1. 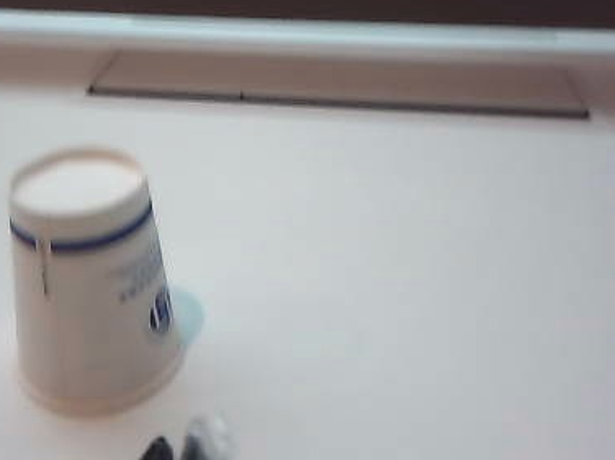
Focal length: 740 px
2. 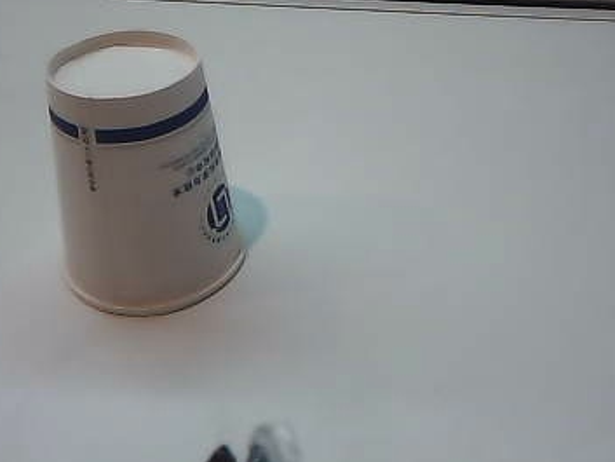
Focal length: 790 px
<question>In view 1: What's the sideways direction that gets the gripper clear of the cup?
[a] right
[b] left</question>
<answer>[a] right</answer>
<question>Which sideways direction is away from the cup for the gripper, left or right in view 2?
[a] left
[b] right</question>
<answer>[b] right</answer>
